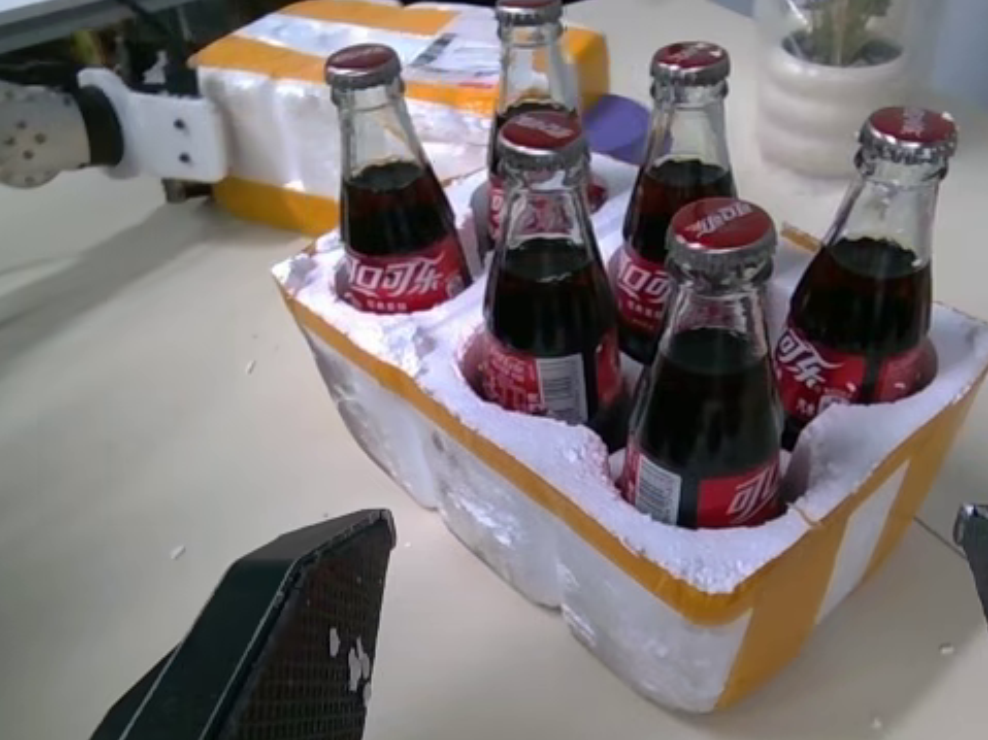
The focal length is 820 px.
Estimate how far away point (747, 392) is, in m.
0.222
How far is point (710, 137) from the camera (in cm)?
29.9
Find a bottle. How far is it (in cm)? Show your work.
Position in the image: (850, 347)
Edge pixels: (851, 402), (877, 112)
Span in pixels = √((877 - 851)² + (402 - 112)²) = 291 px
Real span ≈ 9.0 cm
Distance from the camera = focal length · real span / span in pixels = 820 · 9.0 / 291 = 25.4 cm
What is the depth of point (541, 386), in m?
0.281
